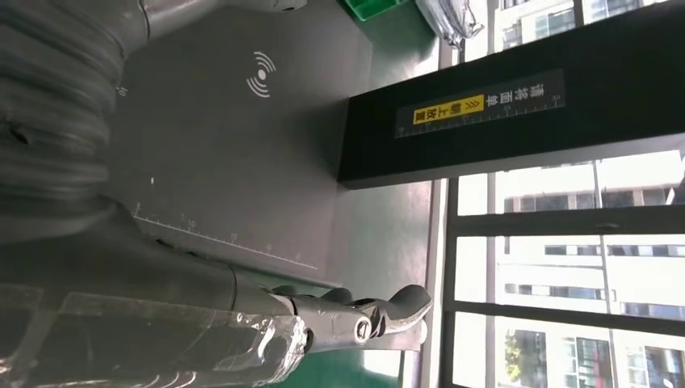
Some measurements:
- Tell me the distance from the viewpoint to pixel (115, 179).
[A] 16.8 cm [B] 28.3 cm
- B
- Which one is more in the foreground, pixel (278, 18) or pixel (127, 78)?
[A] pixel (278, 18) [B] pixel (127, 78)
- B
